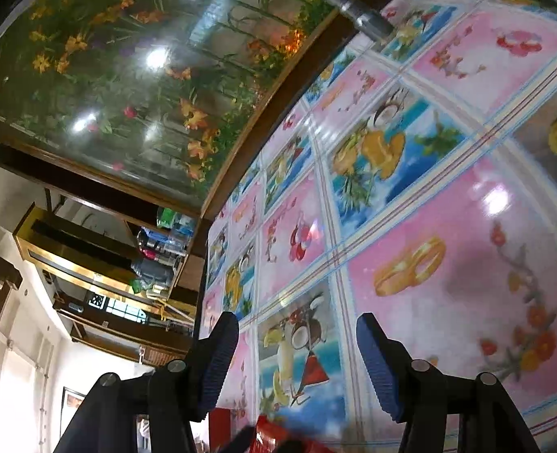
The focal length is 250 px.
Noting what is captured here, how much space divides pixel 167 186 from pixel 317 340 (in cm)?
152.1

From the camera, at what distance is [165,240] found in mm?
1699

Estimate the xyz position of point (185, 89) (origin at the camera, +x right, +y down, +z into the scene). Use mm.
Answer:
(-478, -703, 1067)

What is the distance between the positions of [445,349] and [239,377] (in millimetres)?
254

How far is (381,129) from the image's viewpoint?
8.08 inches

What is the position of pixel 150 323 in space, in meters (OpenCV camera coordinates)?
(-2.107, 1.500, 3.434)

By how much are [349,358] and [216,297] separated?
381mm

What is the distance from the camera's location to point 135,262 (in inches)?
70.29

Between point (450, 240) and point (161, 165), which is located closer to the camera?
point (450, 240)

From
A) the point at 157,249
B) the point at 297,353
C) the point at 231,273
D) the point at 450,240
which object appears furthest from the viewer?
the point at 157,249

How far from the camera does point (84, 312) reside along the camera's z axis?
2801 mm

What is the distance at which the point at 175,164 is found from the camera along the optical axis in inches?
53.51

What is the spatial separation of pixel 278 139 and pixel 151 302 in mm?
2192

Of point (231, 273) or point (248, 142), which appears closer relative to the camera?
point (231, 273)

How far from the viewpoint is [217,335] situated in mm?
91

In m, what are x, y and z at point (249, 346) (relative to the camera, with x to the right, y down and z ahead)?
(-0.036, 0.141, 0.271)

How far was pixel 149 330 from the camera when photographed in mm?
3290

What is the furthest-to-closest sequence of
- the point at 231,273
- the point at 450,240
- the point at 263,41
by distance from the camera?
the point at 263,41
the point at 231,273
the point at 450,240

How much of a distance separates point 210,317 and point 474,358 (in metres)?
0.47

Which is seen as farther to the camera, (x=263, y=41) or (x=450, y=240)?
(x=263, y=41)

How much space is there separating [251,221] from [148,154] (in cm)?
120.4

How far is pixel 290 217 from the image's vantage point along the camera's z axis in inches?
11.86

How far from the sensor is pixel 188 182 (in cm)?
145.6
